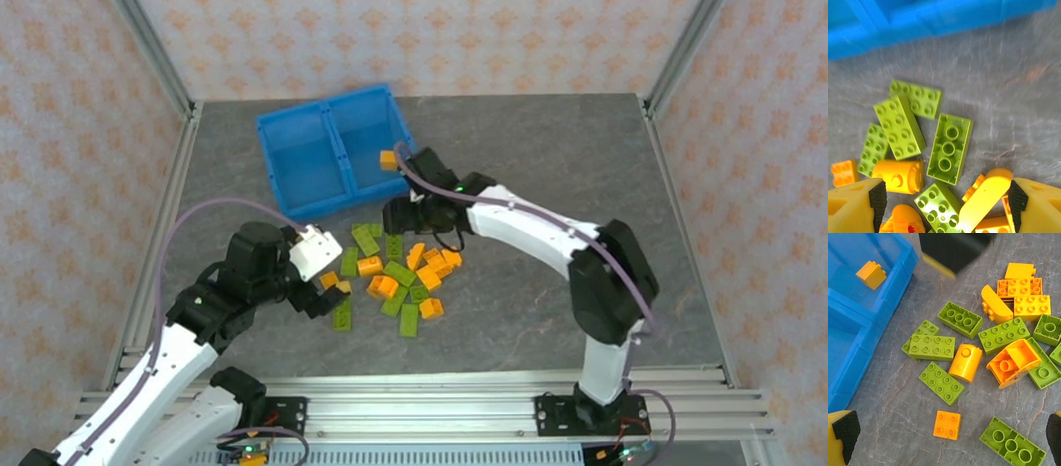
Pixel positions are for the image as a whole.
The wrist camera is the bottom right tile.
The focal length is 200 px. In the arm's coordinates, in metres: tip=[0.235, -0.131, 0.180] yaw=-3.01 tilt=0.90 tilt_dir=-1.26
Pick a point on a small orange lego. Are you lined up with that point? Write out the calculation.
Small orange lego: at (947, 425)
Going straight down, the gripper lands at: (982, 429)
Offset right in the picture ≈ -0.046 m
Offset up in the picture ≈ 0.006 m
Picture right, in the arm's axes = (cos(yaw), sin(yaw)) = (cos(-3.01), sin(-3.01)) = (-0.991, -0.131)
Picture up, in the arm's axes = (-sin(yaw), cos(yaw)) = (0.131, -0.991)
Move = offset right · picture right + offset up · picture up = -0.046 · (-0.991, -0.131) + 0.006 · (0.131, -0.991) = (0.046, 0.000) m
Goal = tip + move = (0.235, -0.131) + (0.046, 0.000) = (0.281, -0.131) m
Length of the move = √(0.046² + 0.000²) = 0.046 m
Lined up (within 0.02 m)? 0.046 ≥ 0.02, so no
